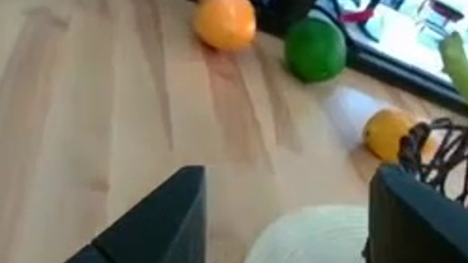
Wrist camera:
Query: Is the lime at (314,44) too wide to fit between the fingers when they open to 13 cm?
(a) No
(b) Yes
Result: a
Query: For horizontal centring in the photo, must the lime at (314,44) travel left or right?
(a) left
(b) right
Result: a
